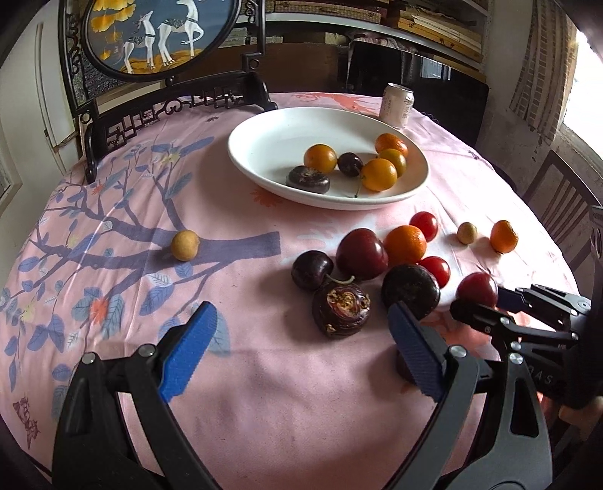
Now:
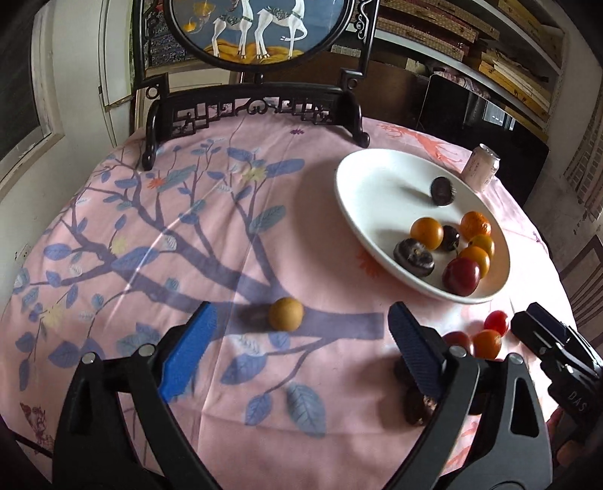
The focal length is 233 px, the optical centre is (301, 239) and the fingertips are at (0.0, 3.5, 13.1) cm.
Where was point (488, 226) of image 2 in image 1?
[403, 145]
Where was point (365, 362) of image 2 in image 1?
[263, 277]
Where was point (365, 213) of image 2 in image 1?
[261, 159]
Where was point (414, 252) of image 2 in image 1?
[305, 175]
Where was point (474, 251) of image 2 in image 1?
[373, 161]
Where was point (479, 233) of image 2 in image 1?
[386, 149]
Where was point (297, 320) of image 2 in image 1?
[192, 247]
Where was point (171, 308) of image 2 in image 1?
[107, 269]
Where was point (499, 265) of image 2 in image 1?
[414, 170]
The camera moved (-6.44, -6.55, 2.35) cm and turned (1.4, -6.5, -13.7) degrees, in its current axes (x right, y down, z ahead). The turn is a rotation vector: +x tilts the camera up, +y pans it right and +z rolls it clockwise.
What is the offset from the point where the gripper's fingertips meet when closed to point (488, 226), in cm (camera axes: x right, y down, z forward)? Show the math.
In image 1: (403, 145)
Lens distortion: too large to triangulate
Estimated depth ~ 22.9 cm
Right of the camera ~ 24.4 cm
Down from the camera ~ -1.7 cm
From the fingertips = (right, down, depth) - fingertips = (24.4, -1.7, 22.9) - (0.0, 3.5, 13.1) = (24.4, -5.2, 9.8) cm
If I closed now, would that point be between the fingertips? no
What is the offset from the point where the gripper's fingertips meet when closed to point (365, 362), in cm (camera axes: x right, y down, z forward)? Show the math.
In image 1: (263, 277)
Lens distortion: too large to triangulate
Estimated depth ~ 15.3 cm
Right of the camera ~ 4.8 cm
Down from the camera ~ 9.3 cm
From the fingertips = (right, down, depth) - fingertips = (4.8, 9.3, 15.3) - (0.0, 3.5, 13.1) = (4.8, 5.8, 2.2) cm
If I closed now, would that point be between the fingertips? no
